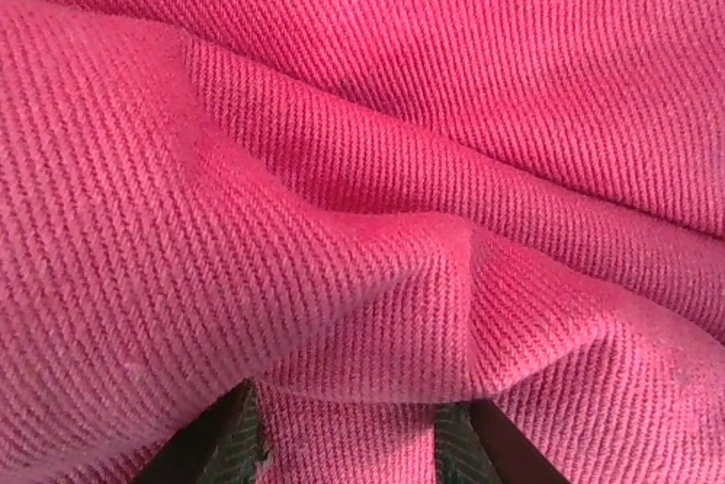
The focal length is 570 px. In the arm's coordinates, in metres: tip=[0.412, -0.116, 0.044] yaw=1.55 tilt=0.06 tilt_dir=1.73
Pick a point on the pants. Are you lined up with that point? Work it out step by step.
Pants: at (352, 460)
Going straight down, the gripper lands at: (344, 397)
Offset right in the picture ≈ 0.000 m
Offset up in the picture ≈ -0.005 m
Picture right, in the arm's axes = (cos(yaw), sin(yaw)) = (cos(1.55), sin(1.55)) = (0.021, 1.000)
Picture up, in the arm's axes = (-sin(yaw), cos(yaw)) = (-1.000, 0.021)
Move = offset right × picture right + offset up × picture up = 0.000 × (0.021, 1.000) + (-0.005) × (-1.000, 0.021) = (0.005, 0.000) m
Goal = tip + move = (0.412, -0.116) + (0.005, 0.000) = (0.417, -0.116) m
Length of the move = √(0.005² + 0.000²) = 0.005 m
Lined up (within 0.02 m)? 0.005 < 0.02, so yes
